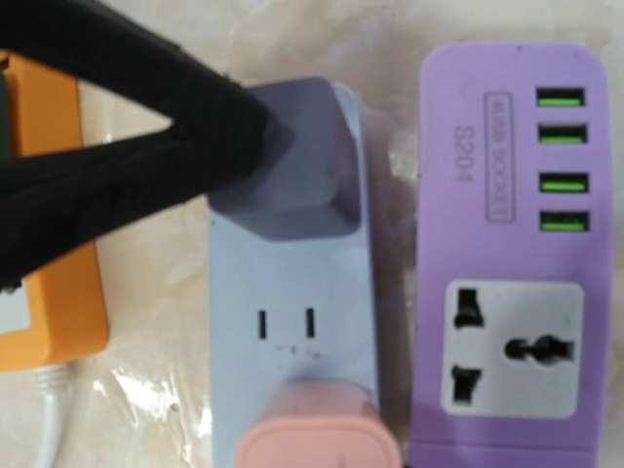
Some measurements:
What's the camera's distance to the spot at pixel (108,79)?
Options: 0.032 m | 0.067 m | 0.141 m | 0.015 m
0.067 m
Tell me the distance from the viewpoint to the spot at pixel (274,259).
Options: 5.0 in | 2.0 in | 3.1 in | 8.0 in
5.0 in
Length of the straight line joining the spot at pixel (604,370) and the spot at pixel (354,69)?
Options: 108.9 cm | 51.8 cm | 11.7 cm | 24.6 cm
11.7 cm
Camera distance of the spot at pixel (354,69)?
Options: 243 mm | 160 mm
160 mm
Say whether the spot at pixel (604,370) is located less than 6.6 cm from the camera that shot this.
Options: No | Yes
No
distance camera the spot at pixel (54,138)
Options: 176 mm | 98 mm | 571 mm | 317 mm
176 mm
